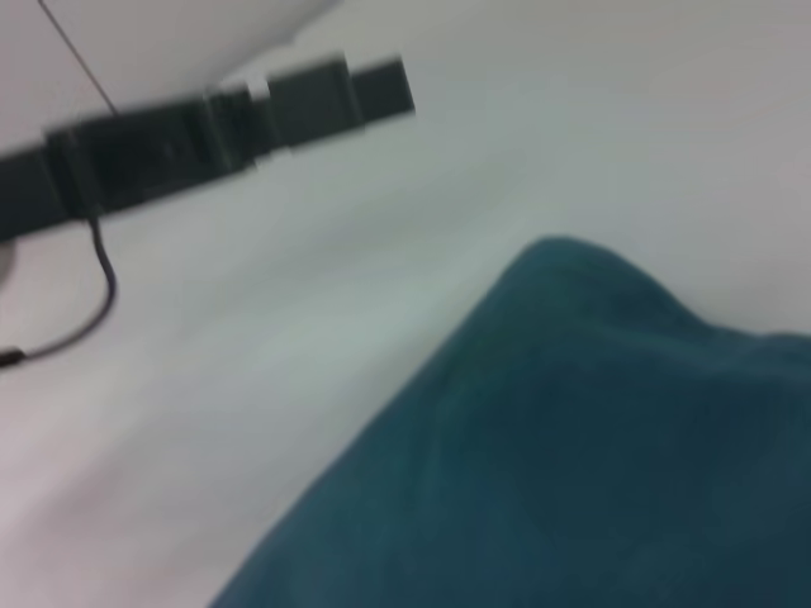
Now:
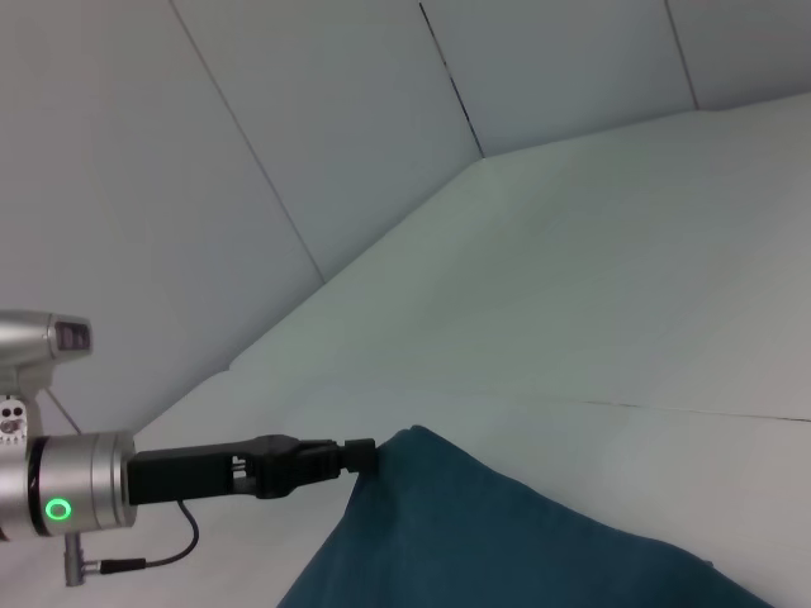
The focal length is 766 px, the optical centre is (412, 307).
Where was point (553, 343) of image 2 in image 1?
[776, 44]
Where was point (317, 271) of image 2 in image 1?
out of view
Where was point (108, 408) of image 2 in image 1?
[145, 78]
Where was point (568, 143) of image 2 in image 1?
out of view
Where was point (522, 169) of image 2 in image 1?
out of view
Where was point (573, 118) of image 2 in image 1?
out of view
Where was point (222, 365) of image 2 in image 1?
[284, 44]
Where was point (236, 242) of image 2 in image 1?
out of view
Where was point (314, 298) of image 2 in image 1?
out of view
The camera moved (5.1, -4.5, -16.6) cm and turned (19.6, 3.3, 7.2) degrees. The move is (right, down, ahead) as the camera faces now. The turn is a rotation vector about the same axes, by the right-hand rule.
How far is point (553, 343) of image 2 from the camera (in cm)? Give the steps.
Same point in image 1: (776, 44)
Lens distortion: small
Without the rotation = (776, 44) rotated by (-19.6, -3.3, -7.2) degrees = (686, 281)
Disparity in x = 686 - 553 = 133 px
Pixels from centre = 686 - 412 = 274 px
Depth = (focal length * move right - pixels from centre * move ahead) / disparity = (766 * 5.1 - 274 * (-16.6)) / 133 = (3906.6 - (-4548.4)) / 133 = 8455 / 133 = 63.6 cm
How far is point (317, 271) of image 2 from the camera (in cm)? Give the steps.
Same point in image 1: out of view, so can't triangulate
Estimated depth ~ 110.7 cm
